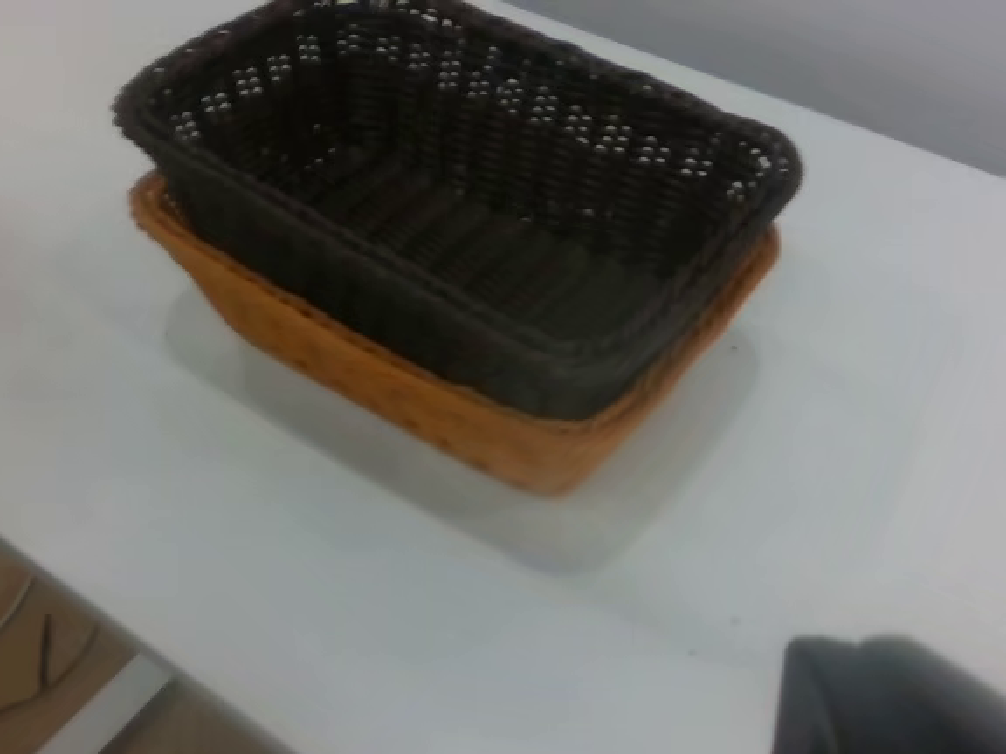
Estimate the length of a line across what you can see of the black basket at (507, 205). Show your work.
Real size ≈ 28.6 cm
Edges: (161, 61), (711, 298)
Size in the image = √((711 - 161)² + (298 - 61)²) = 599 px
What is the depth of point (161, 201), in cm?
52.0
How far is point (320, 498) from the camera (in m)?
0.528
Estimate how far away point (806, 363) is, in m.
0.584
